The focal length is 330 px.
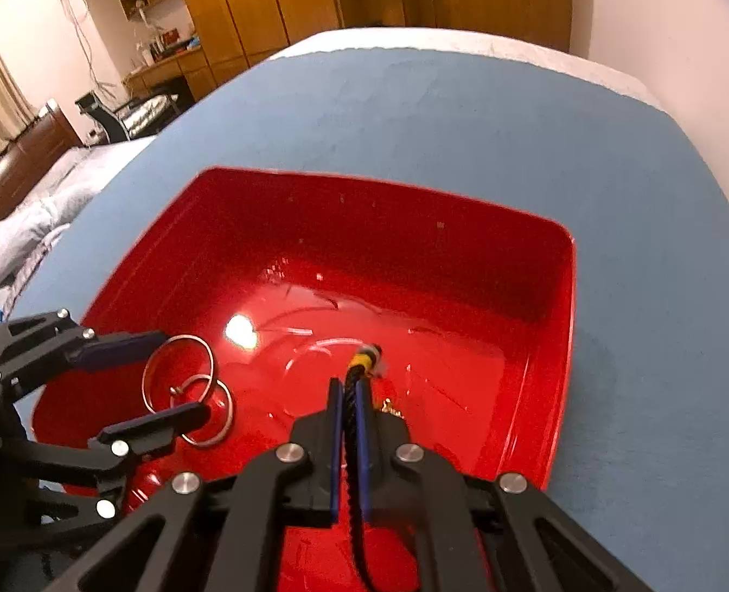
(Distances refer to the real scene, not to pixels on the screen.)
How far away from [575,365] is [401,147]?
250 mm

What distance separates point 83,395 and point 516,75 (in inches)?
26.86

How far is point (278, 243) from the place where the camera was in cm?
23.4

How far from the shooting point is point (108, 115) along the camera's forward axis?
137.7 cm

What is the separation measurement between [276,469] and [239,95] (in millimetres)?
624

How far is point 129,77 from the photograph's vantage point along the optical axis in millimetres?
1926

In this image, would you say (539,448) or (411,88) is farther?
(411,88)

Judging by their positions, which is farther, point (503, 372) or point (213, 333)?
point (213, 333)

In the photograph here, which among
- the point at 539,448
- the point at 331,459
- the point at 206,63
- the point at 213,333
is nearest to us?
the point at 331,459

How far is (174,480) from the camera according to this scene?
5.9cm

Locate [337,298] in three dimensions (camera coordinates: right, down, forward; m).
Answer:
(-0.017, 0.002, 0.212)

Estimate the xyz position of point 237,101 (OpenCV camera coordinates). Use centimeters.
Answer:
(-21.4, -33.9, 47.1)

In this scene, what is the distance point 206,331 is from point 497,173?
273 millimetres

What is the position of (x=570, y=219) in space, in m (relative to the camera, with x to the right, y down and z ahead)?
(0.170, -0.064, 0.230)

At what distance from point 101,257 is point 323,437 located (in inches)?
14.21

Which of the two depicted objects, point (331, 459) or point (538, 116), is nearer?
point (331, 459)

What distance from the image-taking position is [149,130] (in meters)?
1.633

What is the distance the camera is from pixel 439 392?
0.558 feet

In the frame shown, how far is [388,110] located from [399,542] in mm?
413

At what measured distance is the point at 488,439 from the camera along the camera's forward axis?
15.1cm

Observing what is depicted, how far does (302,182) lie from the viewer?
0.613 feet

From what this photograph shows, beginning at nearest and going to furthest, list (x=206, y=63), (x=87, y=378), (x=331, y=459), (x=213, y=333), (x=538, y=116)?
(x=331, y=459), (x=87, y=378), (x=213, y=333), (x=538, y=116), (x=206, y=63)

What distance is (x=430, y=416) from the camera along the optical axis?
6.43 inches
